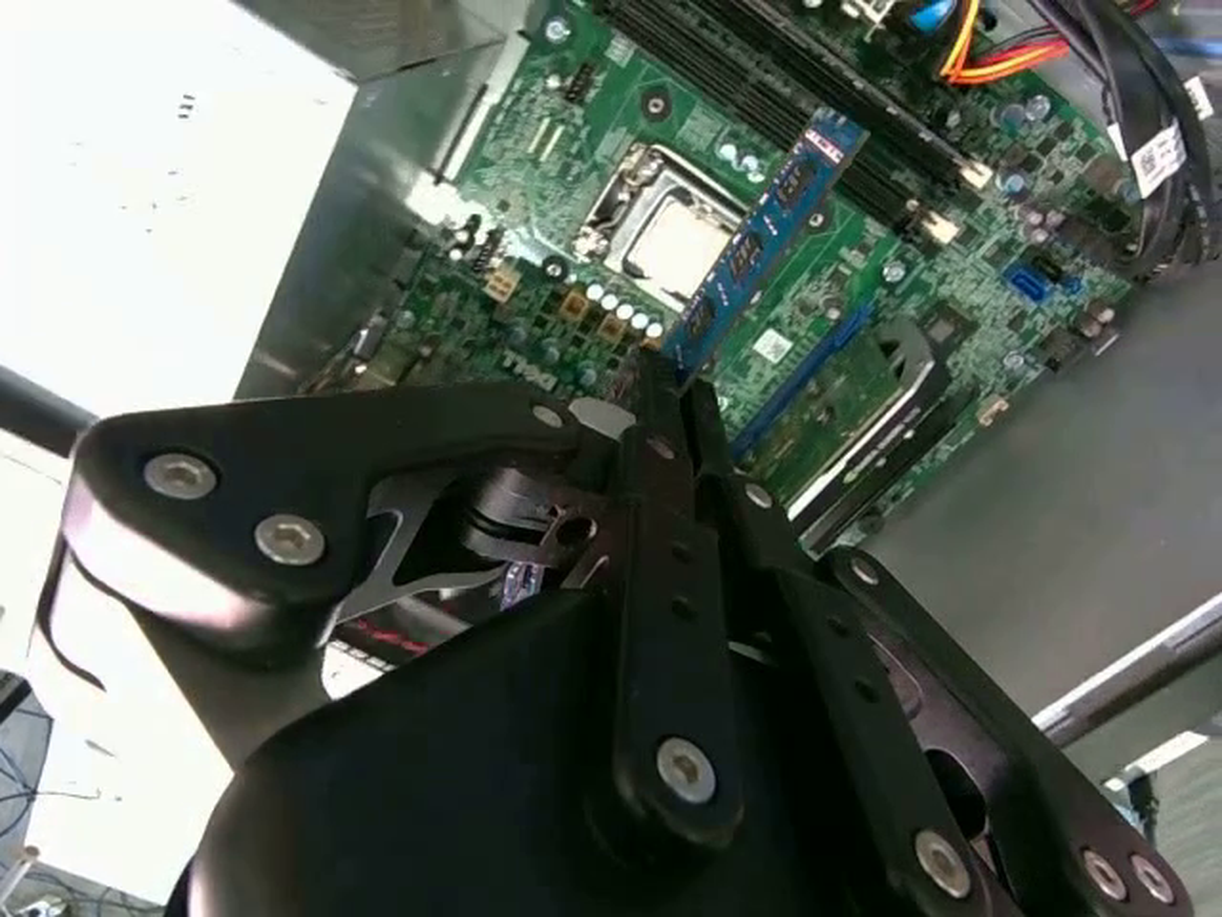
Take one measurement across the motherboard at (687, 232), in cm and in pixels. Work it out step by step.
Real size ≈ 26.3 cm
Edges: (451, 157), (1077, 358)
Apparent size = √((1077 - 451)² + (358 - 157)²) = 657 px
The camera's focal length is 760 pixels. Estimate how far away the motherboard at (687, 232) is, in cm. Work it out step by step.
Depth = focal length × real size / apparent size = 760 × 26.3 / 657 = 30.4 cm
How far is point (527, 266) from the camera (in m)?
0.315
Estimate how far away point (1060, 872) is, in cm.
8.0
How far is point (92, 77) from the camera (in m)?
0.154
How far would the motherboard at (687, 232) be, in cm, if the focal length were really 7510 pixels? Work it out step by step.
Depth = focal length × real size / apparent size = 7510 × 26.3 / 657 = 300.6 cm
